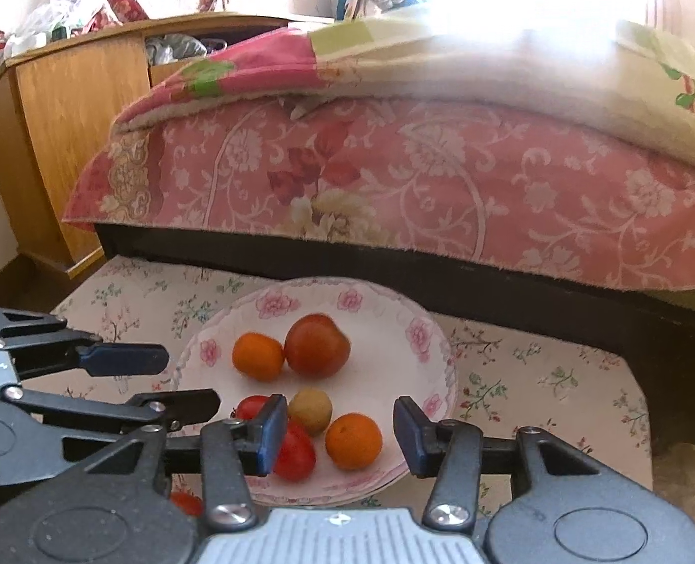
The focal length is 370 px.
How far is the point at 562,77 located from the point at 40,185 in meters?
0.889

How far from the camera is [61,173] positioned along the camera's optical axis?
0.607m

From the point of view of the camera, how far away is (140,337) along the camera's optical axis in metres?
0.303

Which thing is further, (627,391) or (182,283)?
(182,283)

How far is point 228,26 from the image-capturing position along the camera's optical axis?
3.086 feet

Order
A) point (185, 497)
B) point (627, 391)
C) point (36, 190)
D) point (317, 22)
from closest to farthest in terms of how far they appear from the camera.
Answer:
point (185, 497) → point (627, 391) → point (36, 190) → point (317, 22)

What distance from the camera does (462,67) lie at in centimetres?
22.2

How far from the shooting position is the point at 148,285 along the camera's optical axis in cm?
36.7

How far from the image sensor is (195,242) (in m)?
0.365

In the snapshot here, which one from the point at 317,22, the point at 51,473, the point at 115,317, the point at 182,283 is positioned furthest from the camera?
the point at 317,22

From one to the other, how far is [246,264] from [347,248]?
0.112 m

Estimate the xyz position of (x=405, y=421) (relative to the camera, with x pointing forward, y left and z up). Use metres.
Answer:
(0.113, -0.019, -0.044)

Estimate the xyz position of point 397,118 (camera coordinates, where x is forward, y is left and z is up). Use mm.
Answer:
(259, -37, 123)

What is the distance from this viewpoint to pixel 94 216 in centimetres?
37.7

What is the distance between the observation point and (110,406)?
0.378 ft

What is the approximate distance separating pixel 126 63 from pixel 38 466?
943 millimetres

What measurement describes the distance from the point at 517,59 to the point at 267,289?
0.844ft

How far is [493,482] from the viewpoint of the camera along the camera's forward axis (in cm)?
18.1

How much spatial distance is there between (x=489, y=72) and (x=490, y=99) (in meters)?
0.021

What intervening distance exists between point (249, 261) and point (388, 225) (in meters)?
0.146

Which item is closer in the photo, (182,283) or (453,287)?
(453,287)

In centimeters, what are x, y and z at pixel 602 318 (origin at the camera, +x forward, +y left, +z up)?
(24.0, -19.8, -2.3)

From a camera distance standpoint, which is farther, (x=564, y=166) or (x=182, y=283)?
(x=182, y=283)
